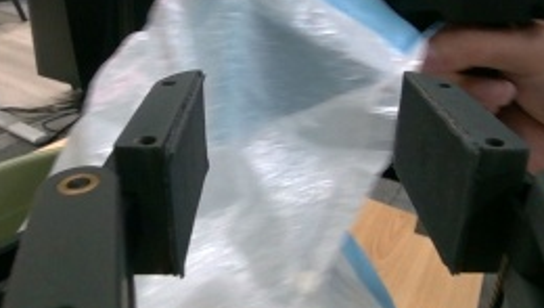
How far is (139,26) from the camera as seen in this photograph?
5.426 ft

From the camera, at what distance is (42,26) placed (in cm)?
199.8

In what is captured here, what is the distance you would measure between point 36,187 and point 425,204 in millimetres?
254

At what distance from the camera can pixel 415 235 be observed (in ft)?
1.825

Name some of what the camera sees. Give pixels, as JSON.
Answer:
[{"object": "bag", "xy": [273, 110]}]

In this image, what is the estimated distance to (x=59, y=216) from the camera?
72mm

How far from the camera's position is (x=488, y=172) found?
3.06 inches

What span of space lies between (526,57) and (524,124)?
0.044 meters

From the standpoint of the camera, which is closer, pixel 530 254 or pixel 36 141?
pixel 530 254

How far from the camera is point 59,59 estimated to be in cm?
201.9

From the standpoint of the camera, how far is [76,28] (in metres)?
1.752

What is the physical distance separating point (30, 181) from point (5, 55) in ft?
9.785

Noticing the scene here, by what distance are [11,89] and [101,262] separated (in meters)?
2.683

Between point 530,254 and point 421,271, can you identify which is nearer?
point 530,254

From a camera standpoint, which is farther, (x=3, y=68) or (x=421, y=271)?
(x=3, y=68)

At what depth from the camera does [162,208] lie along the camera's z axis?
0.086m

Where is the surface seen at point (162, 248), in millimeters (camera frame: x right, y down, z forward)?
(-21, 18, 90)

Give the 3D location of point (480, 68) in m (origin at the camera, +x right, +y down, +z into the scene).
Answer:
(0.091, -0.038, 0.195)
